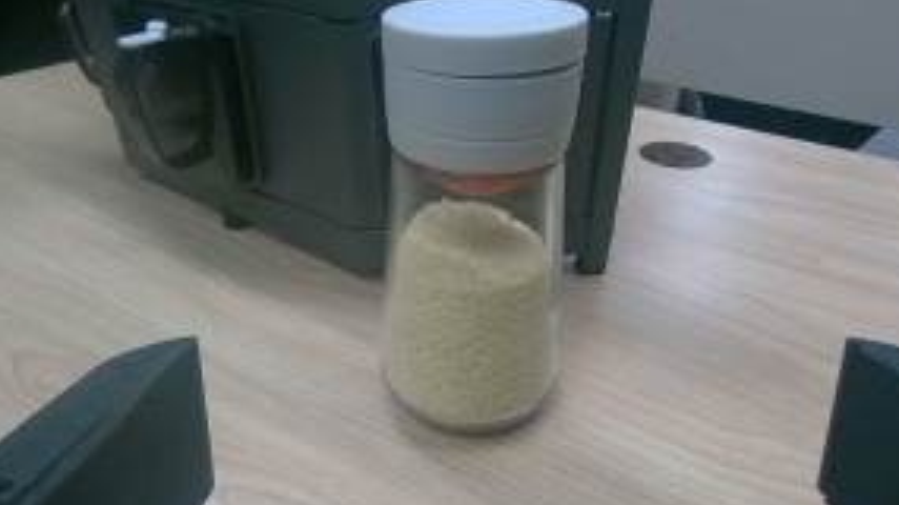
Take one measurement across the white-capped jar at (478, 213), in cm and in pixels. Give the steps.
True span ≈ 5.9 cm
Opposite edges: (389, 213), (563, 213)
Span in pixels = 563 - 389 = 174 px
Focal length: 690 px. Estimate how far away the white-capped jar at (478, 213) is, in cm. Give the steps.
Distance from the camera = focal length × true span / span in pixels = 690 × 5.9 / 174 = 23.4 cm
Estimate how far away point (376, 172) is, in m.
0.32
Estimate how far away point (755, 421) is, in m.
0.27
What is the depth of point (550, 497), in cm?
24.0
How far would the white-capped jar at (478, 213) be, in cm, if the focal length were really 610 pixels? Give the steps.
Distance from the camera = focal length × true span / span in pixels = 610 × 5.9 / 174 = 20.7 cm
